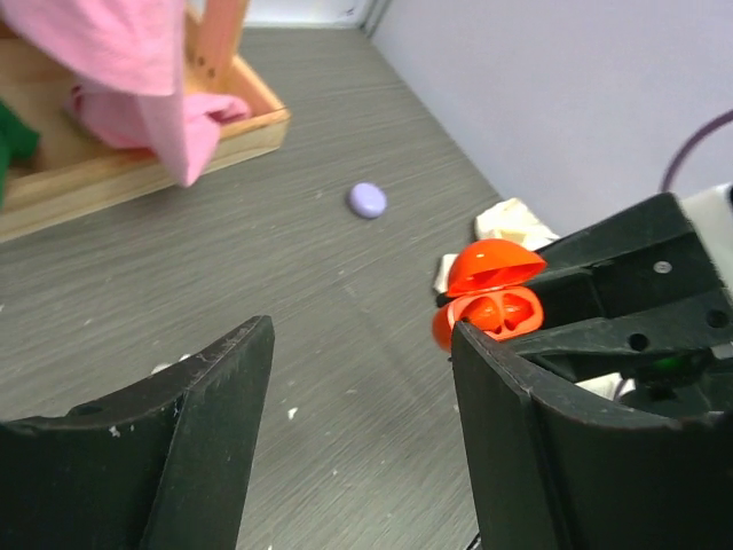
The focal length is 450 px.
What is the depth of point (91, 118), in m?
0.343
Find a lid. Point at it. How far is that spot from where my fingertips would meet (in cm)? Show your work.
Where the fingertips would meet: at (359, 328), depth ≈ 14.9 cm
Lid: at (489, 264), depth ≈ 17.4 cm
Ahead = object depth − fingertip depth = 17.4 − 14.9 = 2.5 cm
Right of the fingertips ≈ 5.0 cm
Down from the fingertips ≈ -2.2 cm
Total distance = √(ahead² + right² + down²) = √(2.5² + 5.0² + (-2.2)²) = 6.0 cm
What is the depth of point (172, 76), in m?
0.230
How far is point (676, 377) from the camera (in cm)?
21.7
